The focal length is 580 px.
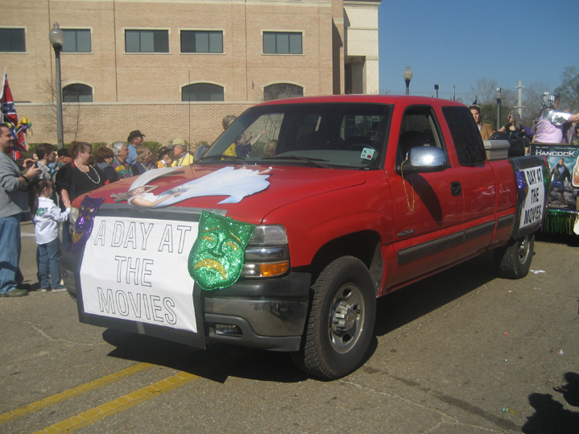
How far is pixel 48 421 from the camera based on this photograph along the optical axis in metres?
3.50

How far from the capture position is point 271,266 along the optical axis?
11.3 feet

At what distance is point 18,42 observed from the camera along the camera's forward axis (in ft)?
127

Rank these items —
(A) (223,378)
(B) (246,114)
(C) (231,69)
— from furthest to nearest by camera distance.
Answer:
(C) (231,69) > (B) (246,114) > (A) (223,378)

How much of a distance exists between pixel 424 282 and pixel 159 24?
120 ft

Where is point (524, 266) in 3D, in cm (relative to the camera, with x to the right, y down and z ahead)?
(287, 60, 698)

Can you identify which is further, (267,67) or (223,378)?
(267,67)

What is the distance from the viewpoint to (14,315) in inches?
229

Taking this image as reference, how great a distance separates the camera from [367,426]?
337 cm

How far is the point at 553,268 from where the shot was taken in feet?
24.8

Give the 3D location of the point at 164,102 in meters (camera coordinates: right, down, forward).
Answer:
(-8.32, -7.63, 38.57)

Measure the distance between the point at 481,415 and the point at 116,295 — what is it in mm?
2427

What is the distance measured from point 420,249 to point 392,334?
84 cm

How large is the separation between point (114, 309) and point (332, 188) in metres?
1.65

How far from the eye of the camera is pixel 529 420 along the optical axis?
3.47 m

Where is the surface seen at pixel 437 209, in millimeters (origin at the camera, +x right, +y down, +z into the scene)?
(1267, -62, 4897)

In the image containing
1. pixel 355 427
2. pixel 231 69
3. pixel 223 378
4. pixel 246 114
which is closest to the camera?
pixel 355 427

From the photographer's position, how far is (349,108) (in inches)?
196

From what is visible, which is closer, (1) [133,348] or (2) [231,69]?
(1) [133,348]

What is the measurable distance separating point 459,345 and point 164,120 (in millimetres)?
36099

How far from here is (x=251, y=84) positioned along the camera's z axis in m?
40.2

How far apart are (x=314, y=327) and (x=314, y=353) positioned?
0.61 feet

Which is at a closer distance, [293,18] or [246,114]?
[246,114]
